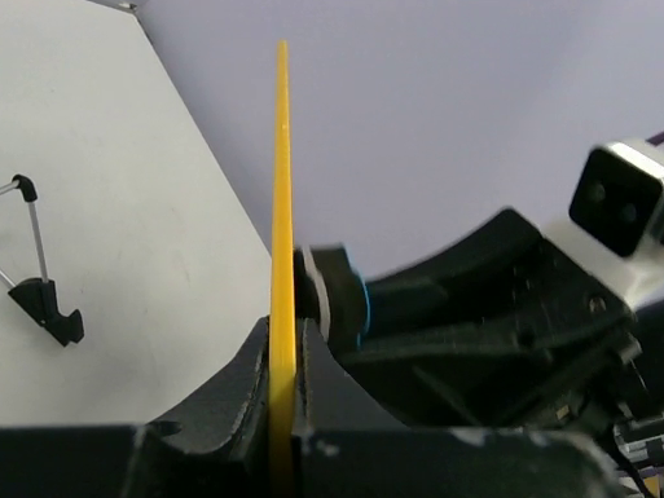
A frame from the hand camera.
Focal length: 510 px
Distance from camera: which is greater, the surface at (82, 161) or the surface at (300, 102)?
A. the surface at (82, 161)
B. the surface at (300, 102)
B
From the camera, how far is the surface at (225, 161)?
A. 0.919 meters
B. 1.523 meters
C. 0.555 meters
A
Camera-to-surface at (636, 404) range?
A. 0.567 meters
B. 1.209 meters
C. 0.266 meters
C
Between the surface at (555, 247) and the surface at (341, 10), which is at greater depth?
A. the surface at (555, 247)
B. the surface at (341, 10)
B
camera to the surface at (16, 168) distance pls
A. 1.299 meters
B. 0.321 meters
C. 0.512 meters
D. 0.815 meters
C
